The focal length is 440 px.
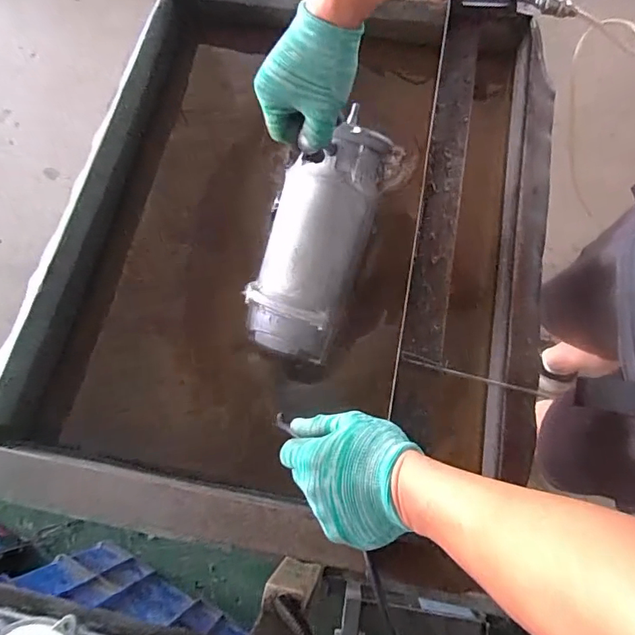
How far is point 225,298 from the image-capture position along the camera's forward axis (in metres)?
0.630

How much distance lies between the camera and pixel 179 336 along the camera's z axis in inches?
23.36

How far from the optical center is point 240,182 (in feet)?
2.273

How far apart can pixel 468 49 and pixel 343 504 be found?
0.642 metres

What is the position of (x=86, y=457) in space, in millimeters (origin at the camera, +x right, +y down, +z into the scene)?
(-262, 158, 533)

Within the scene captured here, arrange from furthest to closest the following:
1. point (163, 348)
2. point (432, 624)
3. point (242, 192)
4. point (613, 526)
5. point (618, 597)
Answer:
1. point (432, 624)
2. point (242, 192)
3. point (163, 348)
4. point (613, 526)
5. point (618, 597)

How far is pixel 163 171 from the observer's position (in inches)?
25.95

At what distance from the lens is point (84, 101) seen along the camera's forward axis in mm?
1803

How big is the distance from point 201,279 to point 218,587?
3.009 feet

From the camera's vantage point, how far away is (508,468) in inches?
17.80

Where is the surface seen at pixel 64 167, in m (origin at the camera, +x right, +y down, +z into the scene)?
(-0.903, -0.541, 1.633)

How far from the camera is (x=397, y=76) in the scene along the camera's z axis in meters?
0.739

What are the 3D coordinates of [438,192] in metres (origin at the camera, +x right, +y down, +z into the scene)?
(0.149, -0.153, 0.529)

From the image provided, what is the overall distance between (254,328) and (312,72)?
317mm

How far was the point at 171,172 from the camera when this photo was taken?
0.661 metres

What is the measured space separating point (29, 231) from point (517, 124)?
161.7 centimetres

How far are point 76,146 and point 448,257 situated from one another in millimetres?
1698

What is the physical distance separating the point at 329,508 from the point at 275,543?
4.04 inches

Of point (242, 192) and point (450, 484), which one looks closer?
point (450, 484)

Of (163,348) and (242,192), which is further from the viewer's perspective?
(242,192)

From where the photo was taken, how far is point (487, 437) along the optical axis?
0.485 meters

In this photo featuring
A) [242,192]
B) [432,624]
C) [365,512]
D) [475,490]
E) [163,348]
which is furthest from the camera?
[432,624]

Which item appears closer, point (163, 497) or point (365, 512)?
point (365, 512)
